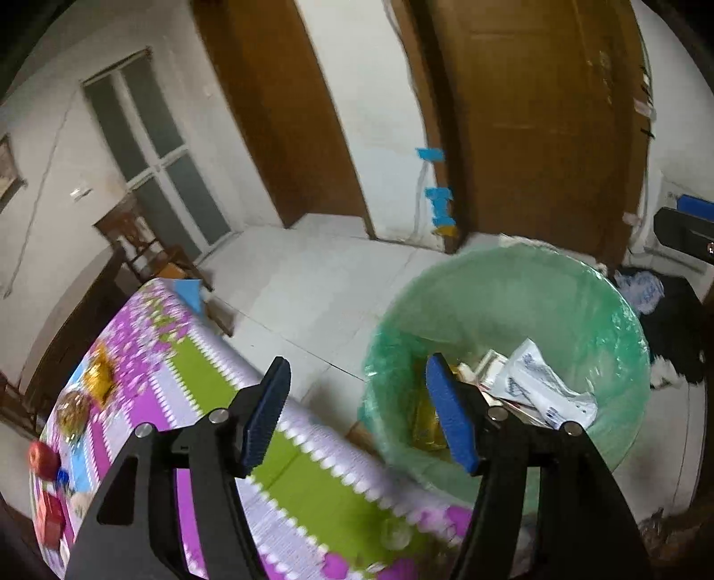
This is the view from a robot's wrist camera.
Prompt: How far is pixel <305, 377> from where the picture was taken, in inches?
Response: 44.7 inches

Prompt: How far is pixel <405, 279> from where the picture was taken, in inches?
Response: 54.5 inches

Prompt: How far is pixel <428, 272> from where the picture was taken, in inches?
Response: 10.7 inches

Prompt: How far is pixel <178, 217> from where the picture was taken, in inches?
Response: 78.5 inches

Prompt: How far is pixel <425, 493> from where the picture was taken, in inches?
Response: 4.8 inches

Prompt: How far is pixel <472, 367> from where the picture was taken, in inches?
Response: 12.5 inches

